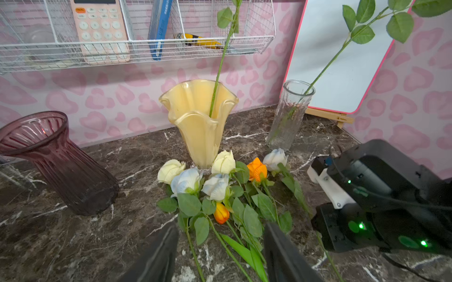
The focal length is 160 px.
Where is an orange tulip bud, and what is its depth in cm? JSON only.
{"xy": [222, 213], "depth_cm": 35.3}
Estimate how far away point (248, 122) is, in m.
0.62
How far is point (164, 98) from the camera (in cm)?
29.8
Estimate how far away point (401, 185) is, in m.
0.16
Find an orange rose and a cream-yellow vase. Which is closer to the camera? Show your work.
Orange rose: at (256, 167), depth ≈ 41.1 cm
Cream-yellow vase: at (187, 100), depth ≈ 34.4 cm
Comparison: 34.4 < 41.1
Closer to the camera: cream-yellow vase
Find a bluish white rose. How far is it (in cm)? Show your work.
Position in the image: (186, 182)
Endpoints: (170, 185), (201, 178)
Size in the image = √((201 - 170)² + (185 - 178)²) = 32 px
Actual size ≈ 7.4 cm
Distance = focal length · actual size / size in the image = 160 · 7.4 / 32 = 37.0 cm
